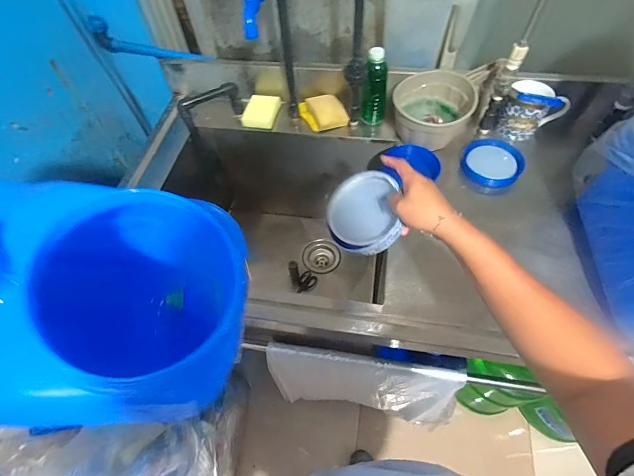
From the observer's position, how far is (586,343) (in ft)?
1.096

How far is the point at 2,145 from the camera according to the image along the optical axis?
2.385 ft

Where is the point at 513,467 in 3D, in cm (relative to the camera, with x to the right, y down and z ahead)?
(76.1, 88.7, 134.6)

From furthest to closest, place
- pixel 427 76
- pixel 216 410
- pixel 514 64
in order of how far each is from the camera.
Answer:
pixel 216 410, pixel 427 76, pixel 514 64

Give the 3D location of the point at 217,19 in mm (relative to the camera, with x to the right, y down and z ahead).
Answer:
(-269, -593, 946)

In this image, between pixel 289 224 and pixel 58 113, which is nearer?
pixel 58 113

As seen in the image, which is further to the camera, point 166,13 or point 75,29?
point 166,13

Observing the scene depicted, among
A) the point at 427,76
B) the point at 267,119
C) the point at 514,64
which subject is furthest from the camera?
the point at 267,119

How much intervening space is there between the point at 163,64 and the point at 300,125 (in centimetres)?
39.3

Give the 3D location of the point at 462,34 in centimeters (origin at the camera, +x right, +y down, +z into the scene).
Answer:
(33.4, -46.8, 80.0)

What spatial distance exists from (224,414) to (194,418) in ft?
0.692

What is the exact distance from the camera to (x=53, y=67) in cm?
79.3

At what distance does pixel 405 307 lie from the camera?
61.1 centimetres

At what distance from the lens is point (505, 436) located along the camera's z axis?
1386 mm

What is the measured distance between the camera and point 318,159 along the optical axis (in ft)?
3.162

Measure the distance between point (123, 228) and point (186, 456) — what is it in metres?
0.800

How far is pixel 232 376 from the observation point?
4.235ft

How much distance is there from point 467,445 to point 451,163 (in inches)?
46.46

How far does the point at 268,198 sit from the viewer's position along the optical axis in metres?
1.120

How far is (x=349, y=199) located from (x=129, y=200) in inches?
13.70

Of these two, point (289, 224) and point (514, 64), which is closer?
point (514, 64)

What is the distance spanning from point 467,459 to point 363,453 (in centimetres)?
48.4

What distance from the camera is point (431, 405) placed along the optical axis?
0.989 m
